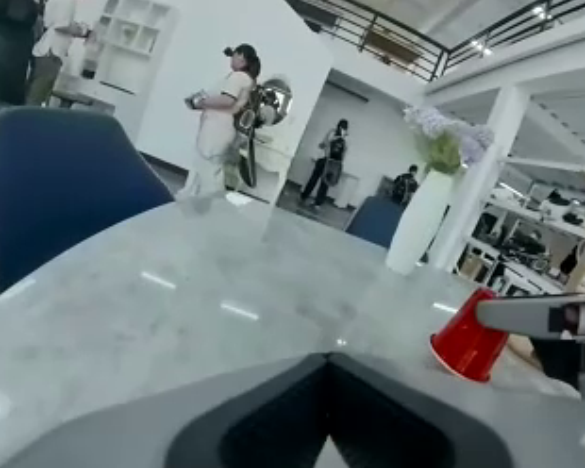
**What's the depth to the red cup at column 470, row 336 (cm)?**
Around 22.6 centimeters.

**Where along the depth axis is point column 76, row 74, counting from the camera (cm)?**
It's 290.3 centimeters away.

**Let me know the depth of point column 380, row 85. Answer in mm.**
Roughly 4373 millimeters.

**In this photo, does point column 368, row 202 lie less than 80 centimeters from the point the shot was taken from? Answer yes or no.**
no

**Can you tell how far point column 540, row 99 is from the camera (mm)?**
2449 millimeters.

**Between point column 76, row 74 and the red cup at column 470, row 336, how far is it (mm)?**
My estimate is 4504 millimeters.

